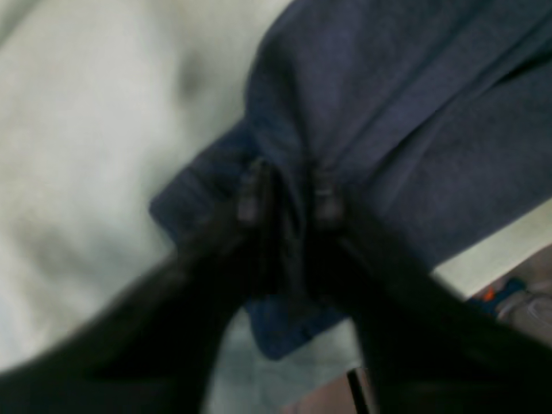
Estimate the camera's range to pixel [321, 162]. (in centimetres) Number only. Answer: 12.5
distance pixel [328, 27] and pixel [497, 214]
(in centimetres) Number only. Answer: 10.6
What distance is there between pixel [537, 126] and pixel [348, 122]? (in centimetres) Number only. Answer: 8.0
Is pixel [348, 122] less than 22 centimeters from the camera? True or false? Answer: true
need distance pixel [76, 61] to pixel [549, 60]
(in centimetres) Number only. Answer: 18.6
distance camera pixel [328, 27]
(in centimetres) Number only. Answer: 11.3
